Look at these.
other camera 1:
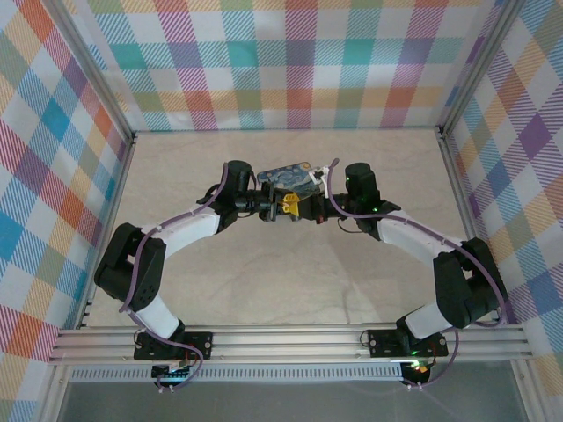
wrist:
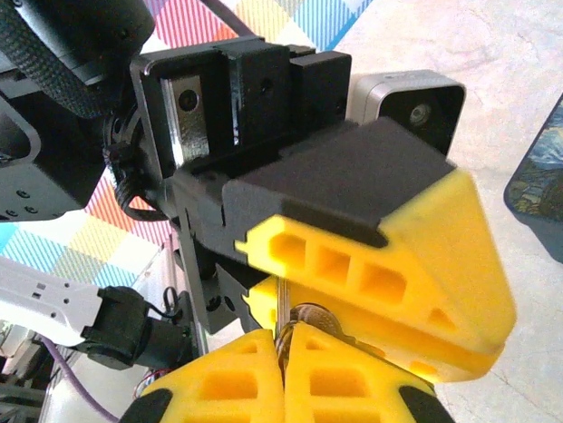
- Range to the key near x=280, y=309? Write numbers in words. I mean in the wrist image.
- four inches
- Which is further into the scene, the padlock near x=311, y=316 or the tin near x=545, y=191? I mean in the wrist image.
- the tin
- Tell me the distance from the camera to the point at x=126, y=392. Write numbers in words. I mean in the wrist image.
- twenty-two inches
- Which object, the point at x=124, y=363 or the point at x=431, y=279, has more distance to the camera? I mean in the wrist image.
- the point at x=124, y=363
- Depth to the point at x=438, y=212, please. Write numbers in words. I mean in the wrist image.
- three inches
